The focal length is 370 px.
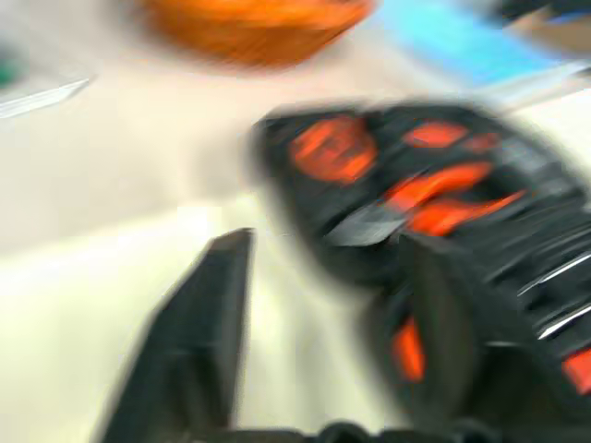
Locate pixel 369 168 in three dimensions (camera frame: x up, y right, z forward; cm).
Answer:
(3.1, 4.4, 21.0)

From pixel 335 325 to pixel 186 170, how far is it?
0.122m

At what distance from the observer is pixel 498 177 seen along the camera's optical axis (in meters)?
0.230

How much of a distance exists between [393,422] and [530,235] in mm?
127

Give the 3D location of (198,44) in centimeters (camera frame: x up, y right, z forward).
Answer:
(15.5, -8.3, 31.8)

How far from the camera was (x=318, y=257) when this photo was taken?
7.18 inches

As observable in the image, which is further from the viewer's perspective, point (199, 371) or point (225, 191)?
point (225, 191)

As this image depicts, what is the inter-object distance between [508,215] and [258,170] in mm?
147

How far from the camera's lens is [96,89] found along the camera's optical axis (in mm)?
249

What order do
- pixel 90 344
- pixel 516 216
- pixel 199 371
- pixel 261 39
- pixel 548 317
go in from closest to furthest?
pixel 199 371 → pixel 90 344 → pixel 548 317 → pixel 516 216 → pixel 261 39

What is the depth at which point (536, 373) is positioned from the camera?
0.209 ft

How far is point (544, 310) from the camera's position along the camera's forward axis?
0.171m

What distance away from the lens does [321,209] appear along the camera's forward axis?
0.599 ft

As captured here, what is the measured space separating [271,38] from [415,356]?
10.49 inches

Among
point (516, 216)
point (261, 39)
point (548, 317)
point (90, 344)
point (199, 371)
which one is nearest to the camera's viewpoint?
point (199, 371)

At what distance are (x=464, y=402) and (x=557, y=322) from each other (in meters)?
0.129

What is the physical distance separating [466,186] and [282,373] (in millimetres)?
159

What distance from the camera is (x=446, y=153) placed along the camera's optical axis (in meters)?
0.230

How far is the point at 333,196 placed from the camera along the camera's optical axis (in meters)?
0.186

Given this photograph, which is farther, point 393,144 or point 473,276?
point 393,144

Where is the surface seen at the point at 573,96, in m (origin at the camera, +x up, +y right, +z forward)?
(0.152, 0.341, 0.437)

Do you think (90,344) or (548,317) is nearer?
(90,344)

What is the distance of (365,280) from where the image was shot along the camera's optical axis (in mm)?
174
